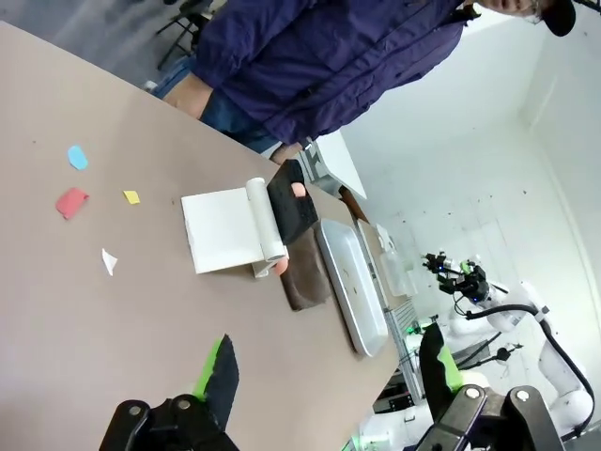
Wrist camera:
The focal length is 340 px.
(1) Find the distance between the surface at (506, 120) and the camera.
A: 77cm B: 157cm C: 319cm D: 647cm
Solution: C
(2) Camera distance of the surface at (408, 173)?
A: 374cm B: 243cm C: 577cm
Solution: A
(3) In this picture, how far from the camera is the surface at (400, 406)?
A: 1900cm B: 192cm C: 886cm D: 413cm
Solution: B
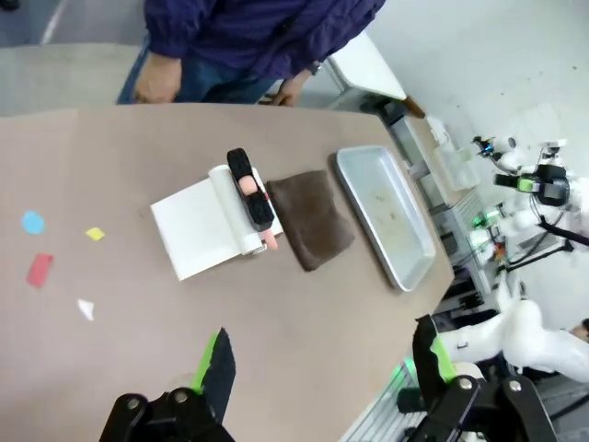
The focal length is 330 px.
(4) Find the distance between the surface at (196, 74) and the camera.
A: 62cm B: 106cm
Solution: A
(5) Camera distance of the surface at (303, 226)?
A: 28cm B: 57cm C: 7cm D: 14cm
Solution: B
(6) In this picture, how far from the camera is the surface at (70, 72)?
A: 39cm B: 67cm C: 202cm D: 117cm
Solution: D
